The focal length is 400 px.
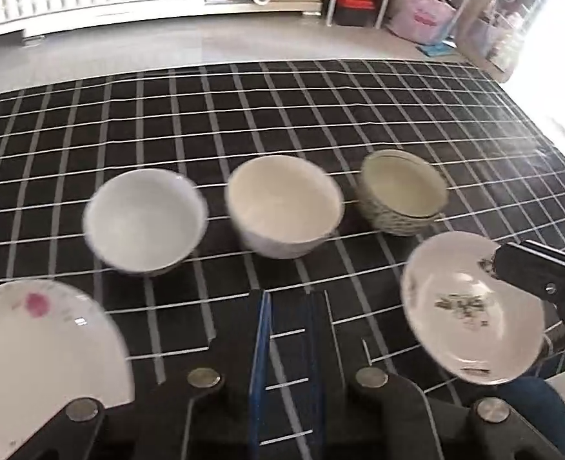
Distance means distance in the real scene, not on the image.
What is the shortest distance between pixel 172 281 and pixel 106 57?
1354mm

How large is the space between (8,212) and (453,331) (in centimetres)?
50.6

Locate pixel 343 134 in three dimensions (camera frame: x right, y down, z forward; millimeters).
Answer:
(87, -135, 544)

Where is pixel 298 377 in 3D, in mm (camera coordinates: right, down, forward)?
(14, 131, 333)

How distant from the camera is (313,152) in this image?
0.51m

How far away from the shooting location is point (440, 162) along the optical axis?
1.776 feet

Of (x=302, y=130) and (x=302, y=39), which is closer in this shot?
(x=302, y=130)

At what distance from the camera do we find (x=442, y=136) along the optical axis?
584 mm

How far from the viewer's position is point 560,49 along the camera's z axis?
4.947 feet

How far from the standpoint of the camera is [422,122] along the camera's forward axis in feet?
1.96

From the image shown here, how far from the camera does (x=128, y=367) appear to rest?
0.28 m

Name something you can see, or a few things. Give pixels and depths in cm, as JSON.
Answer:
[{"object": "bench", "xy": [215, 106], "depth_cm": 54.2}, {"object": "pink-flowered plate", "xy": [31, 371], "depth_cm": 27.4}, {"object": "white bowl", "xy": [146, 222], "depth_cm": 38.0}, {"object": "cream bowl", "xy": [284, 216], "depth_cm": 41.9}, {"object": "patterned bowl", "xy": [404, 193], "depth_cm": 43.2}]

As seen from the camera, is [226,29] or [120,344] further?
[226,29]

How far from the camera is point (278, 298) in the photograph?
1.243ft

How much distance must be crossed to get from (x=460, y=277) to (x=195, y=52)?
1400 mm

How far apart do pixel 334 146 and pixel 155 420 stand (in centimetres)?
49.4

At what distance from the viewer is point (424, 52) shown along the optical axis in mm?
1766

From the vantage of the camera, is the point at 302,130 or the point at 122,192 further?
the point at 302,130
